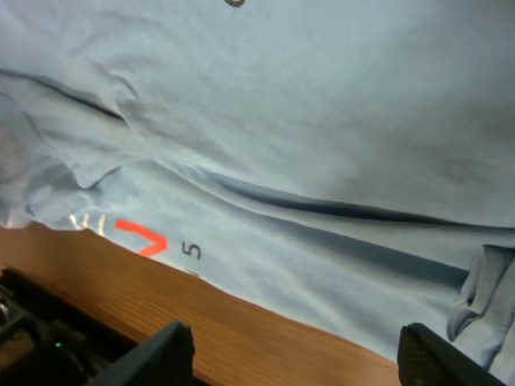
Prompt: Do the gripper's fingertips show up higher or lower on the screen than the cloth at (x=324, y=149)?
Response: lower

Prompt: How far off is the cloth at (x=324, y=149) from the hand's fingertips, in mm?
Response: 90 mm

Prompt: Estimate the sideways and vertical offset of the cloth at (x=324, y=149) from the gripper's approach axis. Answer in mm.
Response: 13 mm to the right; 26 mm up

